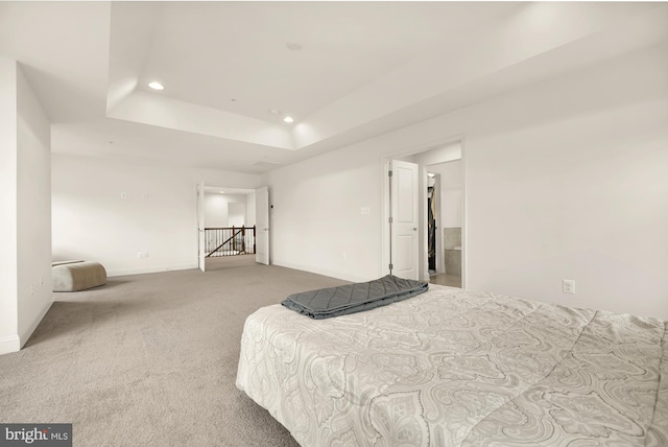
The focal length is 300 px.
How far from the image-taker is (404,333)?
4.48ft

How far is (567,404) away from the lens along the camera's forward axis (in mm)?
821

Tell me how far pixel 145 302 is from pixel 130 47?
3101mm

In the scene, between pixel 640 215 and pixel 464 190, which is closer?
pixel 640 215

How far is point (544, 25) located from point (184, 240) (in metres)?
7.44

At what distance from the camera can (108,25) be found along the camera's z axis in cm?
220

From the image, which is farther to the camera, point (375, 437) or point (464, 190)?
point (464, 190)

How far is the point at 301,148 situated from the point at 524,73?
12.0 feet

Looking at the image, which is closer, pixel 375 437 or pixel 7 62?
pixel 375 437

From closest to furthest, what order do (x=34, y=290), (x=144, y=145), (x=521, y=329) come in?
1. (x=521, y=329)
2. (x=34, y=290)
3. (x=144, y=145)

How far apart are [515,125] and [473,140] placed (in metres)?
0.47

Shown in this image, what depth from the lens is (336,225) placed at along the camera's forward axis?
5781 mm

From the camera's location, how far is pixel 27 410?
1724 millimetres

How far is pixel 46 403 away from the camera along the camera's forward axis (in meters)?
1.80

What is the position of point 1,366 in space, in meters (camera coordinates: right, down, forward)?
(-2.54, 1.09, 2.28)

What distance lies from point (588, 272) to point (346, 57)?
3.23 metres

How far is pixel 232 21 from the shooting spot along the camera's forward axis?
2678 millimetres

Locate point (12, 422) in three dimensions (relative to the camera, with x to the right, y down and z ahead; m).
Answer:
(-1.76, 1.09, 1.63)

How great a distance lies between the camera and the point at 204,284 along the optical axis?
5230mm

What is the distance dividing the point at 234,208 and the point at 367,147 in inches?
403

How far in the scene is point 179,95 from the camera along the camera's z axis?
4.21m

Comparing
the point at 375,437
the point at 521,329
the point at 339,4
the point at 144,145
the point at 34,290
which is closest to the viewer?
the point at 375,437

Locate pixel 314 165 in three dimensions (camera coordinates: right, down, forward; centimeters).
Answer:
(-41, -123, 631)
